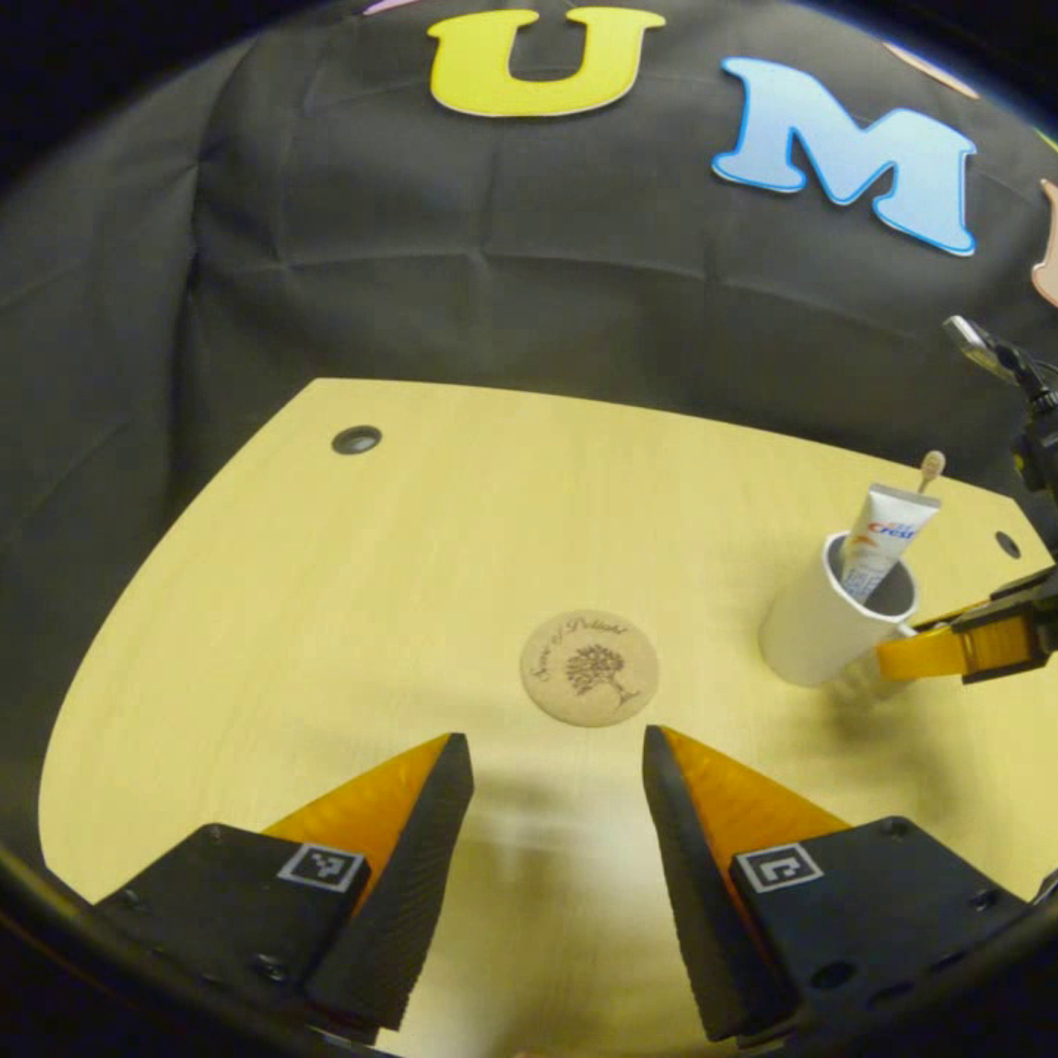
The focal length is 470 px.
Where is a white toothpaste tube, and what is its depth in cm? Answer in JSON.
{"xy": [898, 512], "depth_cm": 20.6}
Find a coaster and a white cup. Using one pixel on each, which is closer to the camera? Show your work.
Coaster: at (592, 666), depth ≈ 28.4 cm
White cup: at (820, 629), depth ≈ 25.6 cm
Comparison: 25.6 < 28.4
Answer: white cup
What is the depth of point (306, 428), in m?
0.470
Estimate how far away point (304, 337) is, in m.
0.643
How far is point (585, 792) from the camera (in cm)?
22.2
